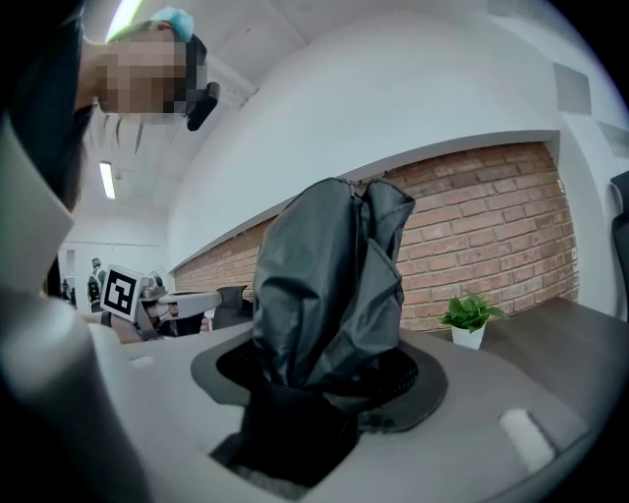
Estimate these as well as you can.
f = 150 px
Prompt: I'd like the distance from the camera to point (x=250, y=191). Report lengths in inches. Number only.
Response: 32.4

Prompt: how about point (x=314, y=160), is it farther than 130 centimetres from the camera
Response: No.

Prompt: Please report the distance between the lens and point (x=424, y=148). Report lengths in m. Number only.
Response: 0.382

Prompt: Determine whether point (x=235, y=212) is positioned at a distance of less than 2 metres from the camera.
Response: Yes.

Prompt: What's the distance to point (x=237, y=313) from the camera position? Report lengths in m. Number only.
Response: 0.874

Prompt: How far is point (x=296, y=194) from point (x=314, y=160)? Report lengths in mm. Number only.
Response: 168

